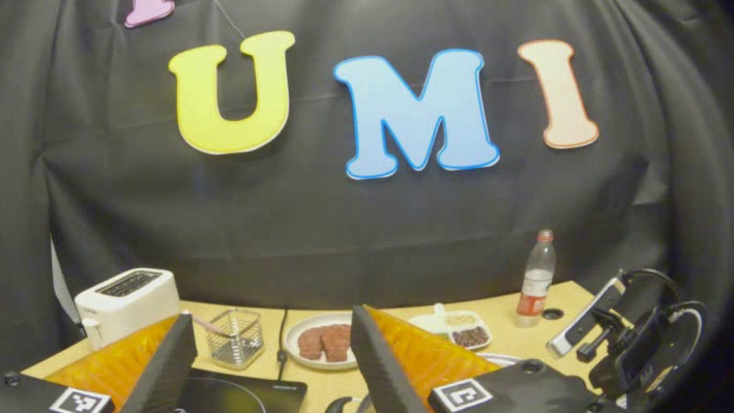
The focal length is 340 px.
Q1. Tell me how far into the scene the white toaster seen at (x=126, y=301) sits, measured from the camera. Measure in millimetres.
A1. 471 millimetres

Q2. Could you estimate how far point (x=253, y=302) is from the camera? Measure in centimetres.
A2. 81 centimetres

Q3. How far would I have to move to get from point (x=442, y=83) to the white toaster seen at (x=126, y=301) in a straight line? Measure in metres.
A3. 0.89 metres

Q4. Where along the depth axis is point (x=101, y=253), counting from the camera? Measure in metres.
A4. 0.76 metres

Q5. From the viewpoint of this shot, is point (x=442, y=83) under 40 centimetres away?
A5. no

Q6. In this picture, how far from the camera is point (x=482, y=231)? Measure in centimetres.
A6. 79 centimetres

